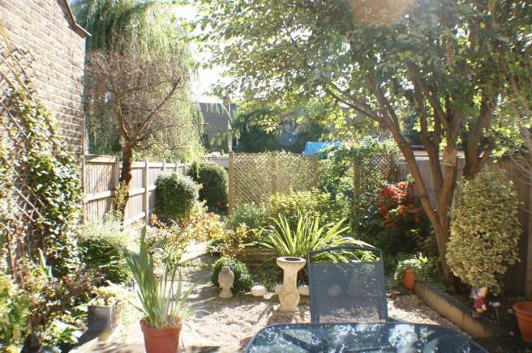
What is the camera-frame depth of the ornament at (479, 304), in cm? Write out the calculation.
Edge pixels: (479, 287), (479, 317)
Actual size across the view ~ 29.5 cm
Apparent size = 317 - 287 = 30 px
Focal length ~ 530 px
Depth = focal length * actual size / apparent size = 530 * 29.5 / 30 = 521.2 cm
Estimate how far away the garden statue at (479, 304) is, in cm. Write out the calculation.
Edge pixels: (479, 287), (479, 317)
Actual size across the view ~ 29.6 cm
Apparent size = 317 - 287 = 30 px
Depth = focal length * actual size / apparent size = 530 * 29.6 / 30 = 522.9 cm
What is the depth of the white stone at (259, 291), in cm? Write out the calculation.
Edge pixels: (250, 291), (267, 291)
Actual size across the view ~ 19.6 cm
Apparent size = 267 - 250 = 17 px
Depth = focal length * actual size / apparent size = 530 * 19.6 / 17 = 611.1 cm
